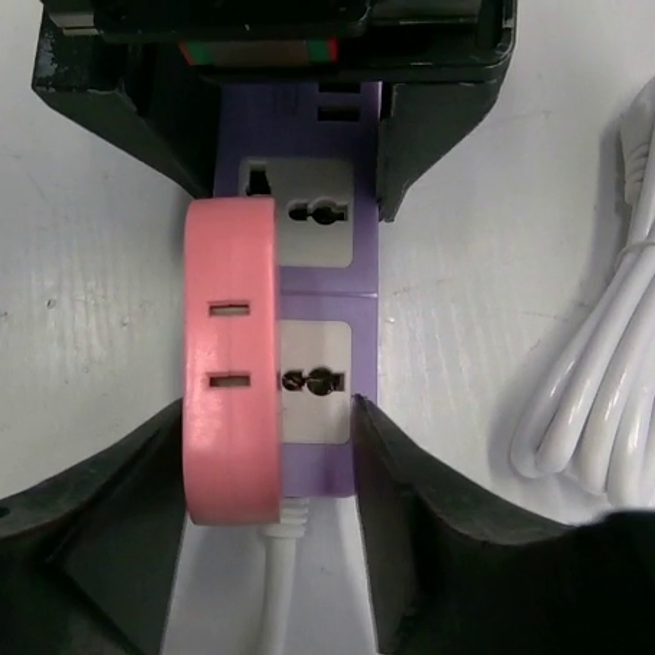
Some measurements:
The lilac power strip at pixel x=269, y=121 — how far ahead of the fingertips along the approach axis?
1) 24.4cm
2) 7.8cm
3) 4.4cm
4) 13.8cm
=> 2
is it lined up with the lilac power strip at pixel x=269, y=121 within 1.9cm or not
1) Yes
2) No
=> 2
